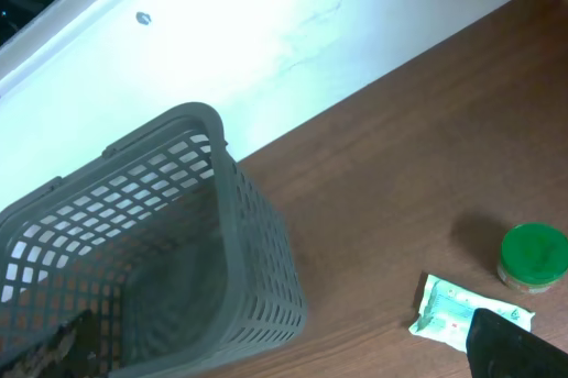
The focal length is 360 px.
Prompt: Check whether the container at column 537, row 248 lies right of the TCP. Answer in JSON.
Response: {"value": true}

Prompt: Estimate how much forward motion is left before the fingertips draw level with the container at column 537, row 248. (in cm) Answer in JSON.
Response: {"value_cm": 26.2}

